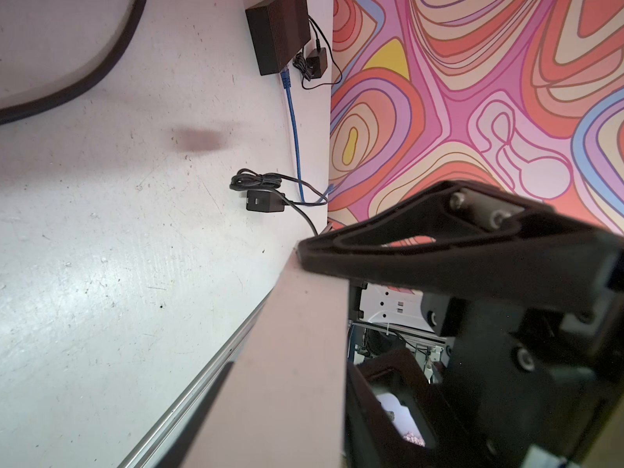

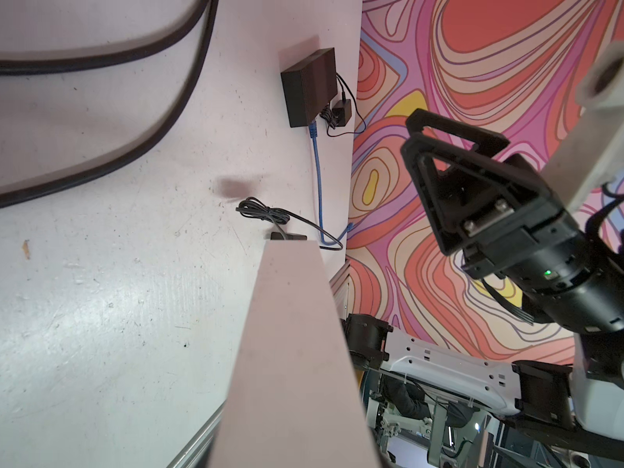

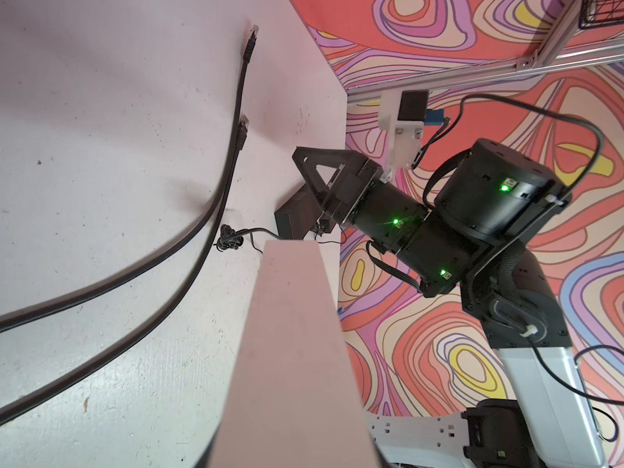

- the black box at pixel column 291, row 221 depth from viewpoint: 17.0 inches
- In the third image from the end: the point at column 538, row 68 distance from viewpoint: 22.7 inches
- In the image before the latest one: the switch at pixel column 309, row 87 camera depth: 13.8 inches
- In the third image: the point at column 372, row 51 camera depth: 25.3 inches
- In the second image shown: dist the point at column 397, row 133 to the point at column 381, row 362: 20.8 inches
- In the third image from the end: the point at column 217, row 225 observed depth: 11.4 inches
